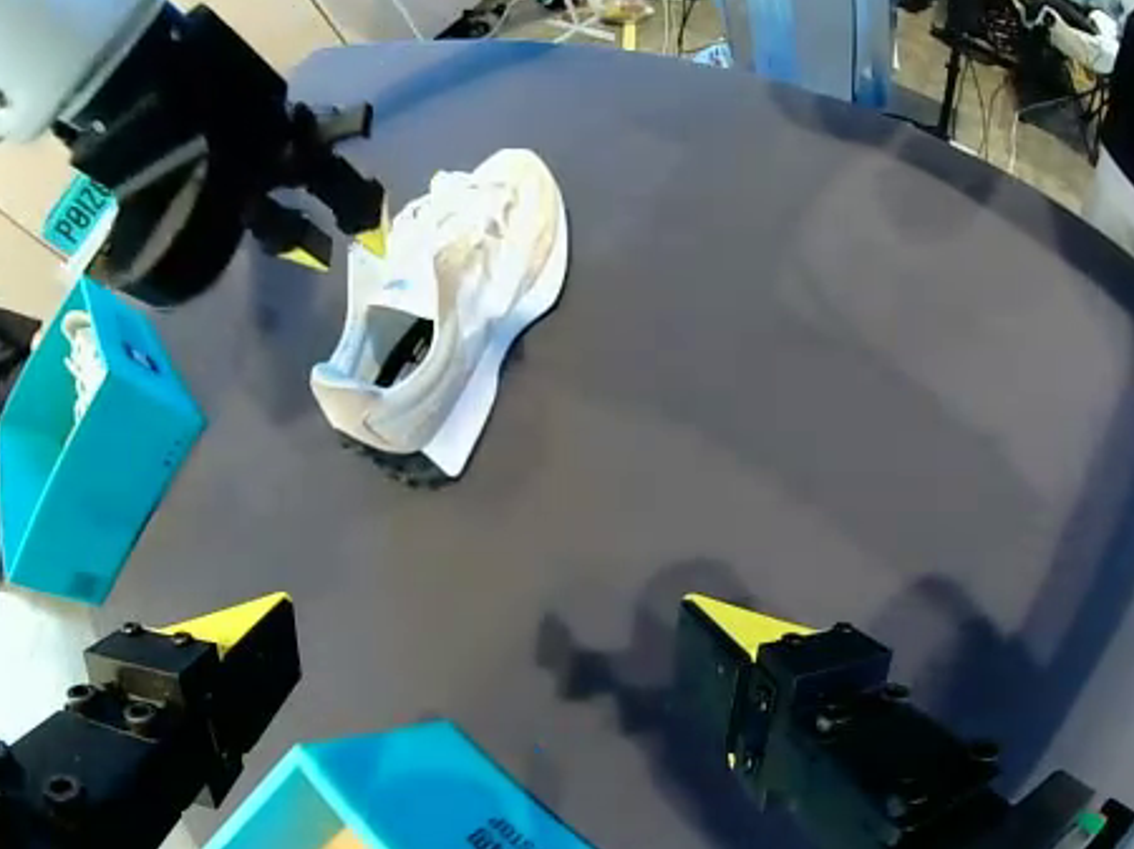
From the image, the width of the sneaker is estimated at 138 mm.
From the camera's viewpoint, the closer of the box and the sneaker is the box.
